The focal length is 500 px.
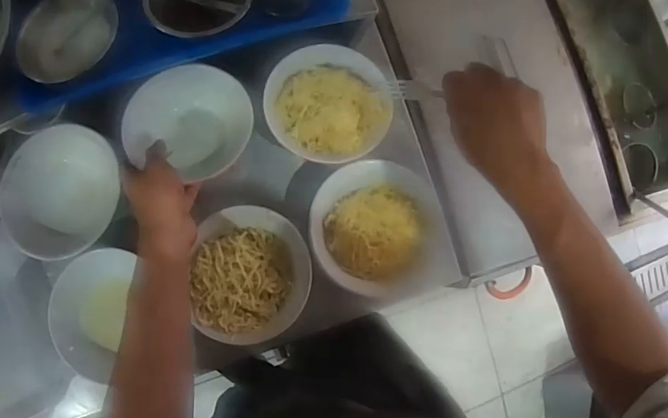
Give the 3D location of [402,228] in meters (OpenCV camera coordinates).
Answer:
(0.082, 0.023, 0.595)

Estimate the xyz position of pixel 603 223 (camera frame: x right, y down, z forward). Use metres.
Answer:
(0.445, 0.008, 0.735)

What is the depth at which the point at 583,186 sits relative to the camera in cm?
74.4

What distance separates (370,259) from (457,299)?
44.13 inches

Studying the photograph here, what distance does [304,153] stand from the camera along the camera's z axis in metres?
0.585

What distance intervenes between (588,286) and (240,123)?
1.408ft

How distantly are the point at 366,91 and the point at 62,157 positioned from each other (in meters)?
0.373

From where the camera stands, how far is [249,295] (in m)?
0.544

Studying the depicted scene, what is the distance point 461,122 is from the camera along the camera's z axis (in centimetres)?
41.7

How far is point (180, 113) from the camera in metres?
0.583

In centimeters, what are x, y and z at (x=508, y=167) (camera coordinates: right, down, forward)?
(14.2, -3.8, 38.9)

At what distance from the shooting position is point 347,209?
0.586 metres

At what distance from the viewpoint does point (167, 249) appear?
425 millimetres

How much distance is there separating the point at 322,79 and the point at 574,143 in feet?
1.439

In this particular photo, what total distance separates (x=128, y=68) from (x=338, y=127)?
254 mm

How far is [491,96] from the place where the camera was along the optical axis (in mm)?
410

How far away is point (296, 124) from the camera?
589mm
